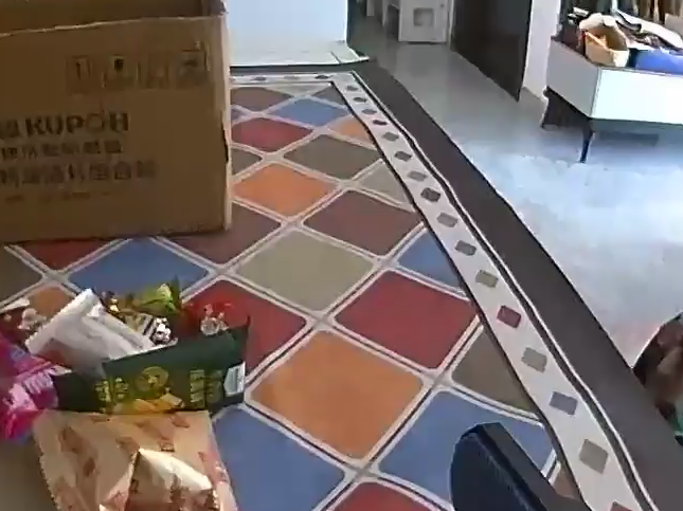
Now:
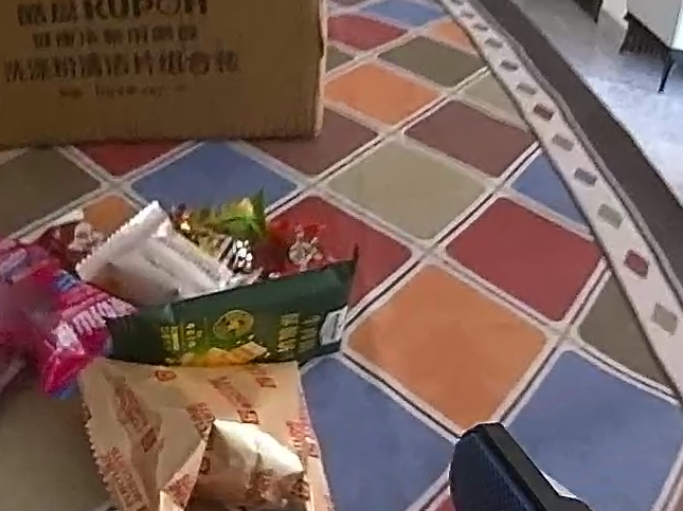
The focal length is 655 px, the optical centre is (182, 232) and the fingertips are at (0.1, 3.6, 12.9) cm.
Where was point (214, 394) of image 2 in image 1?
[139, 432]
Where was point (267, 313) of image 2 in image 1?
[179, 370]
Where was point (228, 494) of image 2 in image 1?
[154, 510]
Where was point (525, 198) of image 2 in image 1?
[409, 270]
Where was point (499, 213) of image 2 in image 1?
[385, 284]
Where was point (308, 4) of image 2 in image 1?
[213, 120]
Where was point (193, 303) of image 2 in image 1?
[119, 362]
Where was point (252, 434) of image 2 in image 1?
[169, 460]
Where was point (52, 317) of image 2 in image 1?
[8, 381]
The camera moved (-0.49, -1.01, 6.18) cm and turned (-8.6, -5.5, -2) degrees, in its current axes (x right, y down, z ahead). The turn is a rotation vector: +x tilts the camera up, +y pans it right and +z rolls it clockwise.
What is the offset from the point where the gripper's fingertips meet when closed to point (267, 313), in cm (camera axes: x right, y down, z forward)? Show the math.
Match in image 1: (179, 370)
Lens distortion: small
With the camera's turn undone = (179, 370) rotated by (8.6, 5.5, 2) degrees = (239, 271)
Shift in y = 271 - 313 = -42 px
Pixels from centre = 271 - 232 = 39 px
Depth = (focal length * move down - pixels from centre * move ahead) / shift = (655 * (-1.01) - 39 * 6.18) / (-42) = (-661.55 - 241.02) / (-42) = -902.57 / (-42) = 21.5 cm
Right of the camera = (x - centre x) * depth / focal length = (267 - 182) * 21.5 / 655 = 2.8 cm
Down from the camera = (y - centre y) * depth / focal length = (313 - 232) * 21.5 / 655 = 2.7 cm
From the fingertips = (right, down, depth) - fingertips = (2.8, 2.7, 21.5) - (0.1, 3.6, 12.9) = (2.7, -0.9, 8.6) cm
If I closed now, would that point be between the fingertips? no
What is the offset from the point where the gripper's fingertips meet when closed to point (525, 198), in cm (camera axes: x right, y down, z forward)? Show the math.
Match in image 1: (409, 270)
Lens distortion: too large to triangulate
Estimated depth ~ 31.9 cm
Right of the camera ~ 18.5 cm
Down from the camera ~ -1.9 cm
From the fingertips = (right, down, depth) - fingertips = (18.5, -1.9, 31.9) - (0.1, 3.6, 12.9) = (18.4, -5.5, 19.0) cm
If I closed now, would that point be between the fingertips? no
